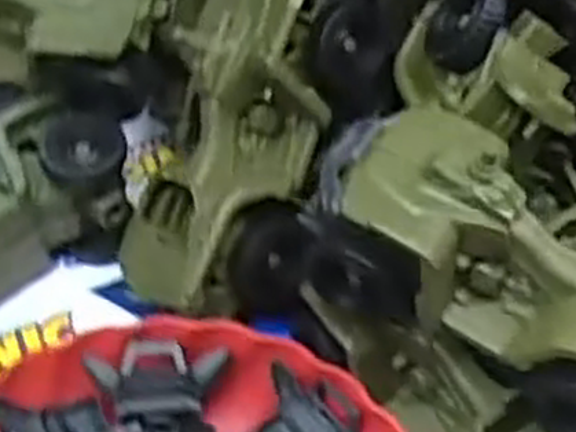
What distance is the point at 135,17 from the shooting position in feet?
1.816

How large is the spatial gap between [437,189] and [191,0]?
234 millimetres

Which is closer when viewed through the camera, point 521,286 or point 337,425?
point 521,286

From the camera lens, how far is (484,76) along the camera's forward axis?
48.9 centimetres

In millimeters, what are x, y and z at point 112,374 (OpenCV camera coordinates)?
(-83, 75, 519)

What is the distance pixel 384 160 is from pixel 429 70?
72 millimetres

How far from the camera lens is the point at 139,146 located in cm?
66.6

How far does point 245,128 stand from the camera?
54.7 cm

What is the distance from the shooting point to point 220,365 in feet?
1.734

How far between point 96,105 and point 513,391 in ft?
0.842

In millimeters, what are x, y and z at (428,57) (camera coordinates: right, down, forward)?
(65, -73, 507)

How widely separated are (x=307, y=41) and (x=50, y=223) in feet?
0.547

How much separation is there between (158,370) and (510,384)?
0.162 m

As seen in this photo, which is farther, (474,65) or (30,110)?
(30,110)

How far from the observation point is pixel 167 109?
0.633 metres

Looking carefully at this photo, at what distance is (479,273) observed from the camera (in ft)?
1.516

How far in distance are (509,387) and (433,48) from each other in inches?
6.22

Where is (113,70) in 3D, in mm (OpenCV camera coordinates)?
(-88, -73, 558)

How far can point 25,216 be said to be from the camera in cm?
56.2

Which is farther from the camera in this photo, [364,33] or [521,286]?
[364,33]

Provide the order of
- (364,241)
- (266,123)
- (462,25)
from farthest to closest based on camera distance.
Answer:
(266,123)
(462,25)
(364,241)

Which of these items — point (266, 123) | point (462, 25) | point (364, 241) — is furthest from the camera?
point (266, 123)

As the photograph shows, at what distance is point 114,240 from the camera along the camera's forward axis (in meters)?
0.605
